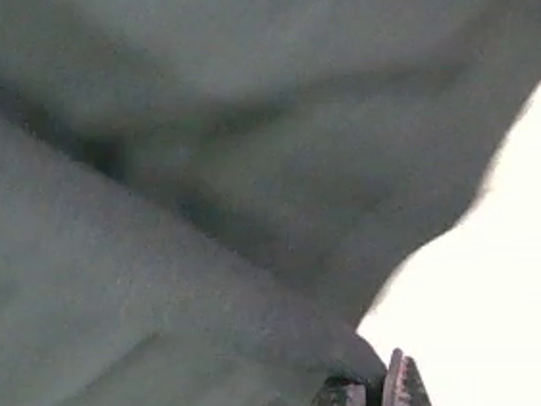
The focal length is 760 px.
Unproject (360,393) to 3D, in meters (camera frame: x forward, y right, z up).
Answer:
(0.117, 0.014, -0.030)

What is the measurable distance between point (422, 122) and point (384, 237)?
0.037 meters

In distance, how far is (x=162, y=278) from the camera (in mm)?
211

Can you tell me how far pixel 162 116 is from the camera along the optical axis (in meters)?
0.215

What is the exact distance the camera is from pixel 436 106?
21.8 cm

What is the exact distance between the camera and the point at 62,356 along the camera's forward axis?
0.735 feet

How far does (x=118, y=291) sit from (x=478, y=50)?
121mm

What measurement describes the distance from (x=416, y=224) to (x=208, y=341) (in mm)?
71

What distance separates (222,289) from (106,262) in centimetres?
3.1

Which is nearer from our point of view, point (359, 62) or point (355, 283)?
point (359, 62)

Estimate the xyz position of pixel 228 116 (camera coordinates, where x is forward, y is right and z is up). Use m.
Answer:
(0.214, -0.011, 0.023)

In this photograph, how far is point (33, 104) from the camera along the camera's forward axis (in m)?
0.217

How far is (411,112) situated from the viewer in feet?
0.711

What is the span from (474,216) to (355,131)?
51 mm

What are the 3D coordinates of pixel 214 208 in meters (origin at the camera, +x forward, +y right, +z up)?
(0.221, -0.015, -0.002)

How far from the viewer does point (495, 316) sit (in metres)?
0.242

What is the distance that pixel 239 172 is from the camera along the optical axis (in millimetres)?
220

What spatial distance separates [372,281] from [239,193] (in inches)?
1.94

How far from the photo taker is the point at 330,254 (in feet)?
0.746
